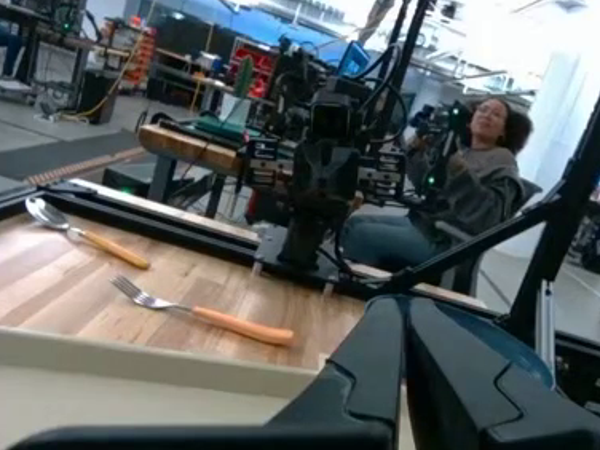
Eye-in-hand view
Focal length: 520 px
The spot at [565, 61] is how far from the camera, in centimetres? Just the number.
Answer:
462.3
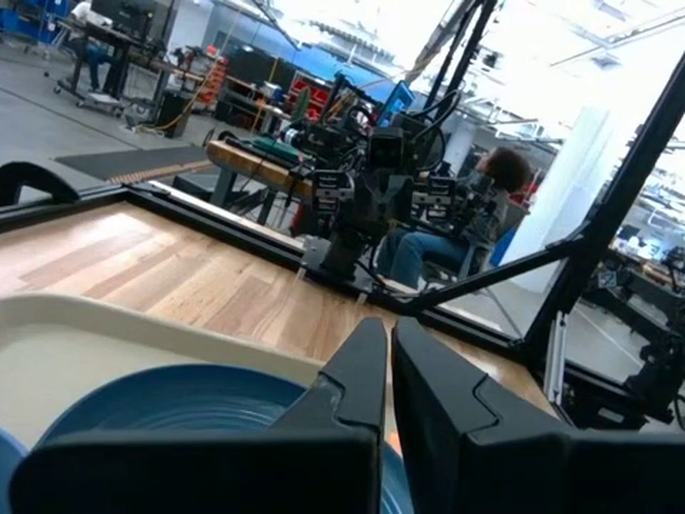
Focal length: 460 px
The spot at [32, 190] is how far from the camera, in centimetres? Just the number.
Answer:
61.6
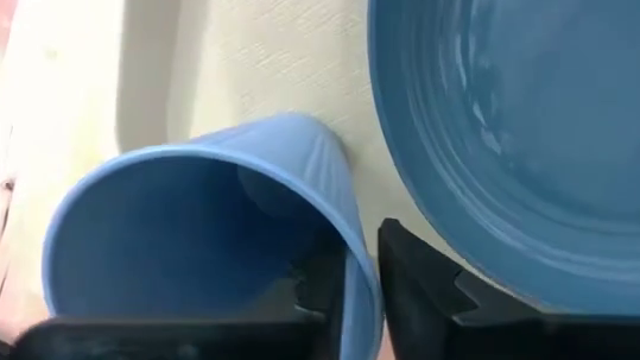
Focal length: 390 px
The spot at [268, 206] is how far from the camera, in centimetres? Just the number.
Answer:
17.3
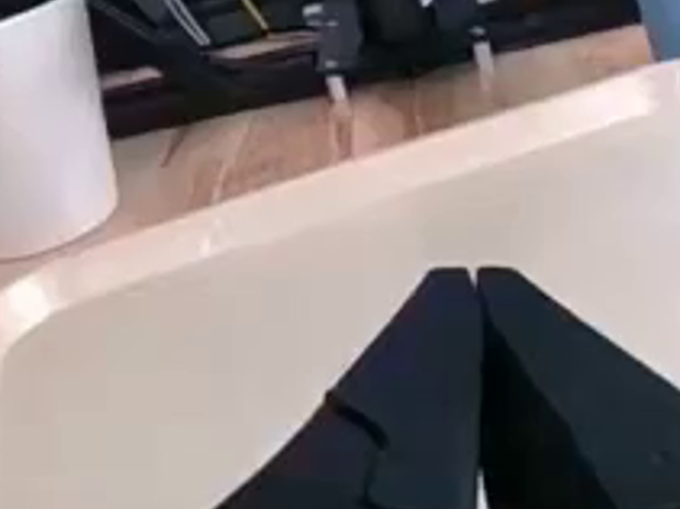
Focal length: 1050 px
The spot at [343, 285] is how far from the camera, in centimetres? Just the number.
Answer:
50.7
